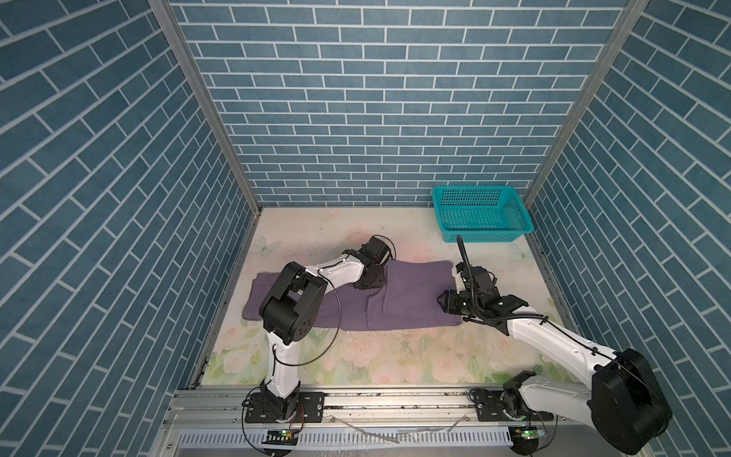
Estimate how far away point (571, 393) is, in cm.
53.0
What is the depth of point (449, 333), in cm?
88.8
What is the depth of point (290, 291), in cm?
57.8
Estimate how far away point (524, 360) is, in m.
0.84
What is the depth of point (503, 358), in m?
0.84
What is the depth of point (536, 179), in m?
1.14
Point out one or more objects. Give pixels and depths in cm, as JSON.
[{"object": "teal plastic basket", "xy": [489, 213], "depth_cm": 122.5}]
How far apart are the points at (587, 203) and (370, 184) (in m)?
0.77
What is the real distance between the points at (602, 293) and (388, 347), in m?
0.66
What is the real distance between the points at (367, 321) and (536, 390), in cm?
47.1
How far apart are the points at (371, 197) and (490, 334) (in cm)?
70.9
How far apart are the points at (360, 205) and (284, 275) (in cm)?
76.1
